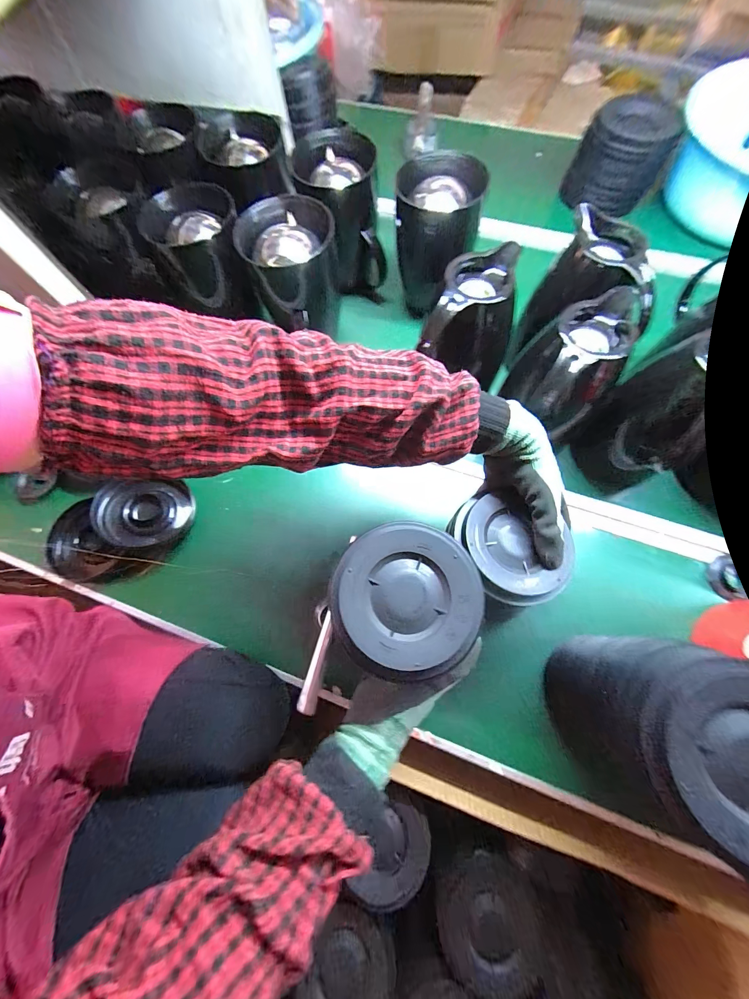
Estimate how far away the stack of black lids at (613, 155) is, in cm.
60.5
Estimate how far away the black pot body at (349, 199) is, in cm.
55.6
